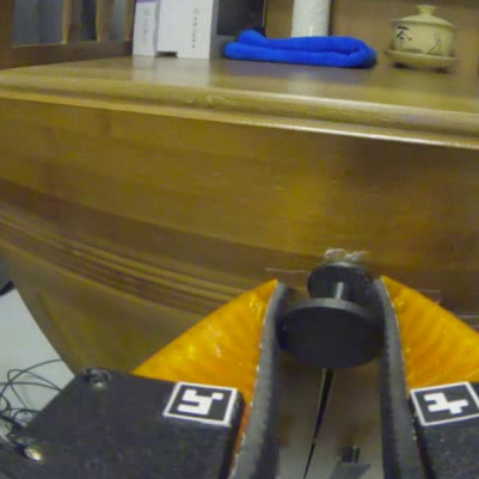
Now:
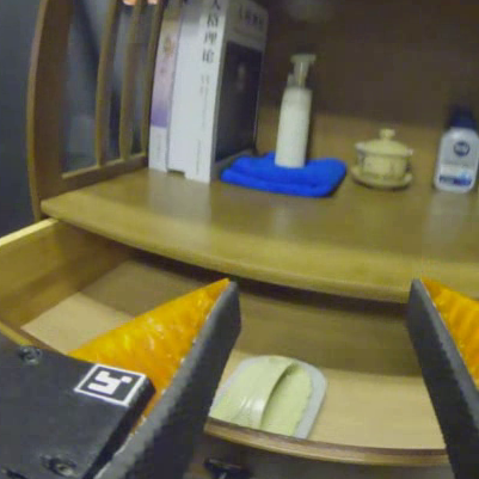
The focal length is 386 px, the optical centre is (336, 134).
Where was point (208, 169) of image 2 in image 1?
[207, 43]
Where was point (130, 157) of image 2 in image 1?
[109, 42]
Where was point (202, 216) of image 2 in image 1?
[195, 74]
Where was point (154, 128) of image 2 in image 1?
[141, 5]
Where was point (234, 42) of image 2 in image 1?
out of view
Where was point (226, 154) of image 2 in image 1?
[229, 30]
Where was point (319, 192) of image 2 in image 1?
[354, 61]
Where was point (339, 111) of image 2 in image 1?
out of view
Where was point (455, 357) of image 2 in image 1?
on the gripper
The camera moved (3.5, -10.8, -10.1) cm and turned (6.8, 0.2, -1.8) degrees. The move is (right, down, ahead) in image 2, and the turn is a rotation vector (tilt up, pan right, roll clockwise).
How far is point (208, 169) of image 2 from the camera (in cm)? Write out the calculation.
In image 1: (207, 43)
Lens distortion: too large to triangulate
Depth by eye ≈ 44.7 cm
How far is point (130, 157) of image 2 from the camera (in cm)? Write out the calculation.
In image 1: (109, 42)
Lens distortion: too large to triangulate
Depth by eye ≈ 44.4 cm
